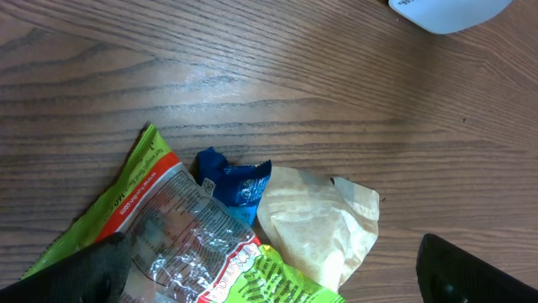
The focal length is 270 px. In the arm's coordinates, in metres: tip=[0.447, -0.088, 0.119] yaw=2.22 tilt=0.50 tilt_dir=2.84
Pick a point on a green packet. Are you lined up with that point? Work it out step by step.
Green packet: at (203, 261)
Spot straight below the gripper: (207, 177)
Offset right in the picture ≈ -0.011 m
Offset up in the picture ≈ -0.042 m
Picture right, in the arm's axes = (cos(yaw), sin(yaw)) = (cos(2.22), sin(2.22)) = (-0.605, 0.797)
Picture up, in the arm's axes = (-sin(yaw), cos(yaw)) = (-0.797, -0.605)
Move = offset right × picture right + offset up × picture up = -0.011 × (-0.605, 0.797) + (-0.042) × (-0.797, -0.605) = (0.040, 0.017) m
New position = tip + move = (0.447, -0.088) + (0.040, 0.017) = (0.487, -0.071) m
Distance to move = √(0.040² + 0.017²) = 0.043 m
Lined up (within 0.02 m)? 0.043 ≥ 0.02, so no
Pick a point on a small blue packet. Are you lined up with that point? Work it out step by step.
Small blue packet: at (234, 183)
Spot straight below the gripper: (207, 177)
Offset right in the picture ≈ 0.015 m
Offset up in the picture ≈ -0.002 m
Picture right, in the arm's axes = (cos(yaw), sin(yaw)) = (cos(2.22), sin(2.22)) = (-0.605, 0.797)
Picture up, in the arm's axes = (-sin(yaw), cos(yaw)) = (-0.797, -0.605)
Move = offset right × picture right + offset up × picture up = 0.015 × (-0.605, 0.797) + (-0.002) × (-0.797, -0.605) = (-0.007, 0.013) m
New position = tip + move = (0.447, -0.088) + (-0.007, 0.013) = (0.440, -0.075) m
Distance to move = √((-0.007)² + 0.013²) = 0.015 m
Lined up (within 0.02 m)? 0.015 < 0.02, so yes
